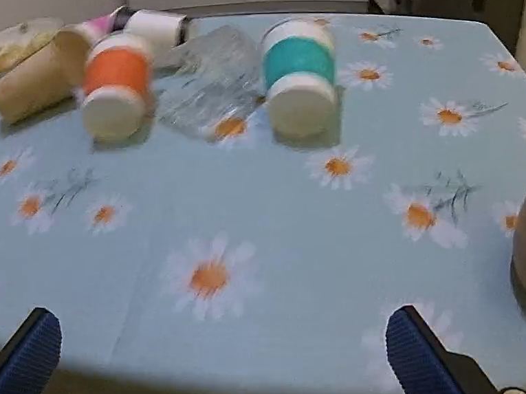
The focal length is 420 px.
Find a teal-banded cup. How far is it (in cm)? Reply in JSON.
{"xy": [300, 51], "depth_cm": 33.2}
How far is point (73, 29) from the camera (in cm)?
42.9
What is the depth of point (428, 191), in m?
0.286
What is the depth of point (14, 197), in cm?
34.7
